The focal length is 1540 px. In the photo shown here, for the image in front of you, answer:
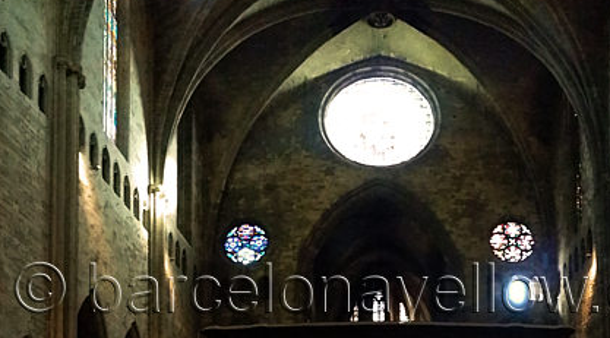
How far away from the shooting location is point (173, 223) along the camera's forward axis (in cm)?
4117

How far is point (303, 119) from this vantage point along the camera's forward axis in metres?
48.8

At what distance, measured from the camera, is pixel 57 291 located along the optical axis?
2858cm

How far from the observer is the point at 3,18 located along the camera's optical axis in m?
26.5

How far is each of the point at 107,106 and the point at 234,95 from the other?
1233 centimetres

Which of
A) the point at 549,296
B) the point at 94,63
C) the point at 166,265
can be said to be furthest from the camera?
the point at 549,296

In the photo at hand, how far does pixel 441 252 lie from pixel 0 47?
25.2 m

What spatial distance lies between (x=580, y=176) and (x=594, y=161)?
16.7ft

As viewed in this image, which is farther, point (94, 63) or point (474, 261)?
point (474, 261)

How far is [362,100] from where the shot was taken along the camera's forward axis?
162 feet

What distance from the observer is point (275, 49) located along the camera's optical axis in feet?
148

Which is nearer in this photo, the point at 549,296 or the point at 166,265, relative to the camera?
the point at 166,265

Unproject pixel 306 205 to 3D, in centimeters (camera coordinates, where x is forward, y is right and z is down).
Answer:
(4834, 5, 115)

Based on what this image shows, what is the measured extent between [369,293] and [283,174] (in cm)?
1094

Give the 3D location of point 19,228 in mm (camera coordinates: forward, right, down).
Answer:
(27129, -4992, 1053)

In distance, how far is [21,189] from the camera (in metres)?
27.2

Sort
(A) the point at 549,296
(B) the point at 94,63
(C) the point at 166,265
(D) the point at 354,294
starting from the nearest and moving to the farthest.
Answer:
(B) the point at 94,63 < (C) the point at 166,265 < (A) the point at 549,296 < (D) the point at 354,294

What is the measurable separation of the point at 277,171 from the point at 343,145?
2.32 m

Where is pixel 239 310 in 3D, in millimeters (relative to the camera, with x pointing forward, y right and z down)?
(46997, -2012, 4339)

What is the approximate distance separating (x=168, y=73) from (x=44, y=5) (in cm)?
922

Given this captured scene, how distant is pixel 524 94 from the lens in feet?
150

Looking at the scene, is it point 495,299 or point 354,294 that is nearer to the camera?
point 495,299

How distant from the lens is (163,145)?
38.3 metres
